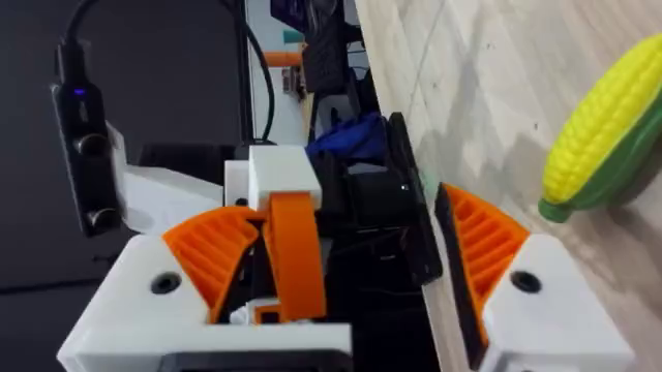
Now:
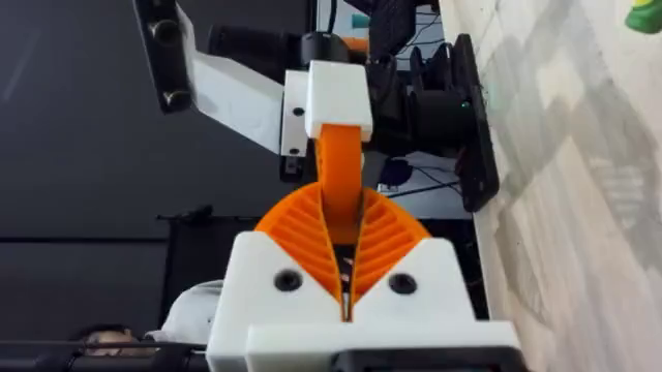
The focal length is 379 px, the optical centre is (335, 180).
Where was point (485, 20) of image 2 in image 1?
[413, 103]
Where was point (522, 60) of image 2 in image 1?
[453, 163]
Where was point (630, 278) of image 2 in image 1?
out of view
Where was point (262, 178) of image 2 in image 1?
hidden
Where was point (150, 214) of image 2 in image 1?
[85, 254]
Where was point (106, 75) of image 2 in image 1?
[16, 107]
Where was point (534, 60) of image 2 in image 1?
[463, 169]
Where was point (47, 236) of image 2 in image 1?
out of view
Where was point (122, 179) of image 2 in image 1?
[48, 220]
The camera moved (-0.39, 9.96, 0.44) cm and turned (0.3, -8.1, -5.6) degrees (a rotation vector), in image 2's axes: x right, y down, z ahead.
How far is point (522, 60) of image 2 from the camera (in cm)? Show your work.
Same point in image 1: (453, 163)
Lens distortion: small
Without the rotation = (453, 163) rotated by (-0.3, 8.1, 5.6) degrees = (516, 179)
Parallax in y = 179 − 60 = 119 px
Pixels from centre = 179 − 180 = -1 px
Depth = (focal length × move down − pixels from centre × move ahead) / parallax = (379 × 9.96 − (-1) × 0.44) / 119 = (3774.84 − (-0.44)) / 119 = 3775.28 / 119 = 31.7 cm
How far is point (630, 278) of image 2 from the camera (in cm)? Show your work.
Same point in image 1: out of view, so can't triangulate
Depth ≈ 20.3 cm
